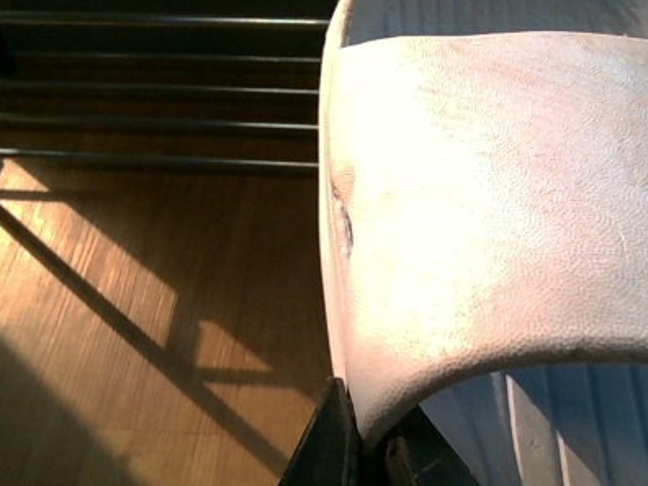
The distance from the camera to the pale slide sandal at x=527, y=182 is 9.5 cm.
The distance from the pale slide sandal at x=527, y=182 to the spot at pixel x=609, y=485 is 6.4 cm.
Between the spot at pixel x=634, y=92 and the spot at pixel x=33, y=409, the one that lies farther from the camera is the spot at pixel x=33, y=409.
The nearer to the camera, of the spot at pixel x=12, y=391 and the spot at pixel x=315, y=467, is the spot at pixel x=315, y=467.
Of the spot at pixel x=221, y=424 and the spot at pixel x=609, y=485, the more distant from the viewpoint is the spot at pixel x=221, y=424.
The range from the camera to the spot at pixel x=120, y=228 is 68.1 cm.
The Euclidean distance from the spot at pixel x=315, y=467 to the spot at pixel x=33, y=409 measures 55.9 cm.
